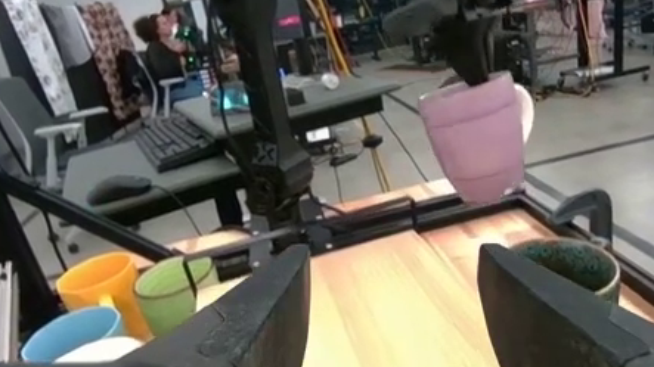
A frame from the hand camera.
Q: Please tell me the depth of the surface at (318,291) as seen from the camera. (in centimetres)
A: 37.4 cm
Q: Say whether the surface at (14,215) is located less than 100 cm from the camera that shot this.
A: yes
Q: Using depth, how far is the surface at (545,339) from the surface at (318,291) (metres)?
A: 0.307 m
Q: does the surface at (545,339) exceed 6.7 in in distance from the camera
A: no
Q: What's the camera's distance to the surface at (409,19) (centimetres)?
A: 39.0 cm
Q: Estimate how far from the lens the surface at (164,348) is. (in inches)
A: 2.5 in
